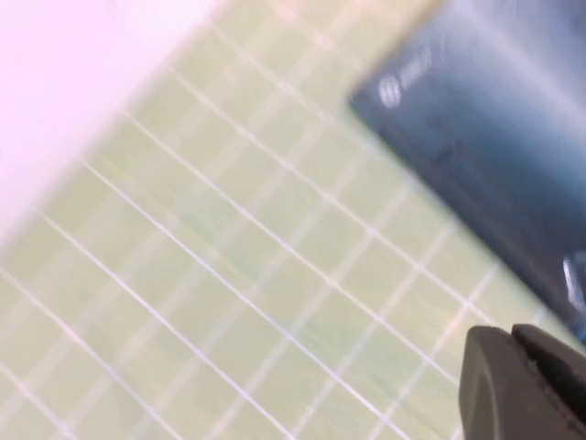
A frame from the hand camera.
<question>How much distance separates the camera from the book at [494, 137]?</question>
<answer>roughly 43.2 centimeters</answer>
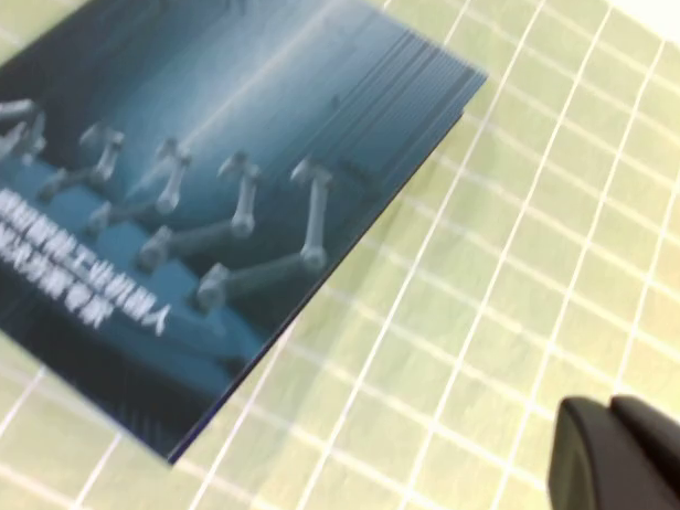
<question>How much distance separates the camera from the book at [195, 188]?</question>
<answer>roughly 36.5 centimeters</answer>
